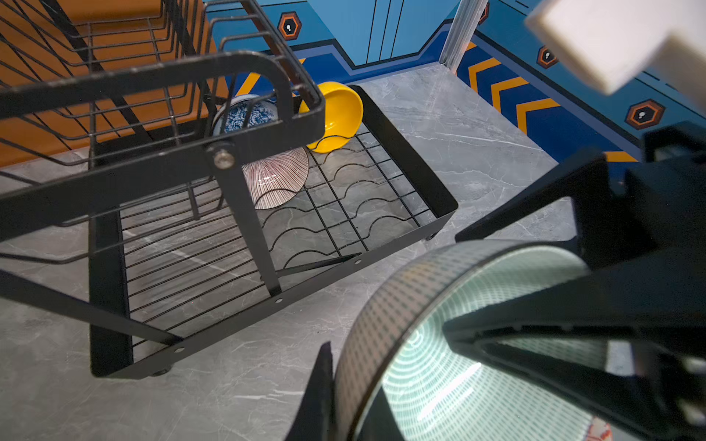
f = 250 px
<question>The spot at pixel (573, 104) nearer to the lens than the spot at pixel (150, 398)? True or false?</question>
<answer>False</answer>
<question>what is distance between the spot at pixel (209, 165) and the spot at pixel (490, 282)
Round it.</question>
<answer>Straight line: 13 centimetres.</answer>
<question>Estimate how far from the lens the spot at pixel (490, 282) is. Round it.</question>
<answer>About 11 centimetres from the camera.</answer>
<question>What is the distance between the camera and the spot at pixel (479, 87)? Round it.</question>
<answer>67 centimetres from the camera.</answer>
